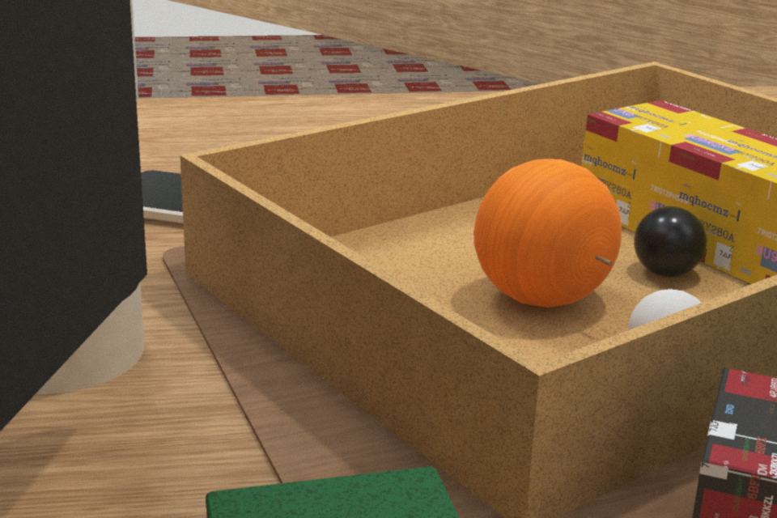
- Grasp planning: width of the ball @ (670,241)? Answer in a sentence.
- I'd say 4.2 cm.
